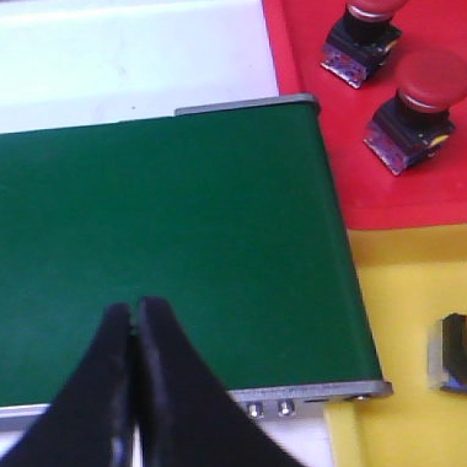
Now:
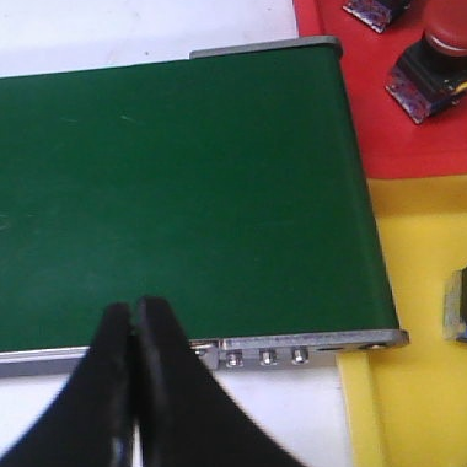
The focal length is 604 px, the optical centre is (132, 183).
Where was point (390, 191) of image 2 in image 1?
[370, 241]
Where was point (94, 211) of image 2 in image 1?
[83, 265]
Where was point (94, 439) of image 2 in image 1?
on the gripper
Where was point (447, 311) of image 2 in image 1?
[431, 360]
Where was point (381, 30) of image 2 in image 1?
[358, 85]
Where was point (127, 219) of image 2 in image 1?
[115, 272]
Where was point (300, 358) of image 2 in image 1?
[286, 410]
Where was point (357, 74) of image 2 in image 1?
[335, 128]
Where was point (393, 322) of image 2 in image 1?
[377, 373]
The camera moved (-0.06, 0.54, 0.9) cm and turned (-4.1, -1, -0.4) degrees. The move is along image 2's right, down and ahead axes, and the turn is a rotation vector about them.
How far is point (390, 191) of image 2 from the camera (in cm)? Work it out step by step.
In image 1: (370, 241)
Lens distortion: small
Without the rotation = (370, 241) rotated by (4.1, 1, 0.4) degrees = (381, 200)
Shift in x = 381 - 390 = -9 px, too small to triangulate
Estimated depth ≈ 33.3 cm
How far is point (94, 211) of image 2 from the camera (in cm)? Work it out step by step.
In image 1: (83, 265)
Lens distortion: small
Without the rotation = (83, 265) rotated by (4.1, 1, 0.4) degrees = (93, 221)
Shift in y = 221 - 211 = 10 px
Pixels from centre = 221 - 183 = 38 px
Depth = (focal length · move down - pixels from centre · move ahead) / shift = (604 · 0.54 - 38 · 0.9) / 10 = (326.16 - 34.2) / 10 = 291.96 / 10 = 29.2 cm
